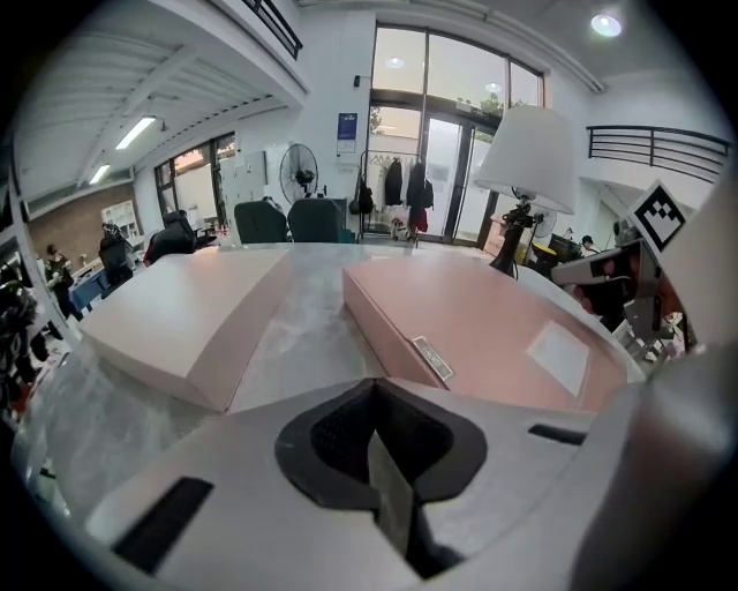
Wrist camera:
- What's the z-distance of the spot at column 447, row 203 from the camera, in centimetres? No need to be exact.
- That's 298 cm.
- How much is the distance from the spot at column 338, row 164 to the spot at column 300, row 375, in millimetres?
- The distance is about 3201 mm.
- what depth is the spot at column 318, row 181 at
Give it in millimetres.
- Estimated at 2586 mm.
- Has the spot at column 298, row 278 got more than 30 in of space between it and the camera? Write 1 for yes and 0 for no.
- 0
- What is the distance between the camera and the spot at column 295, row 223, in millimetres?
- Roughly 1236 mm from the viewpoint.
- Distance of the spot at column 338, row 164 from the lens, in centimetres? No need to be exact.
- It's roughly 245 cm from the lens.
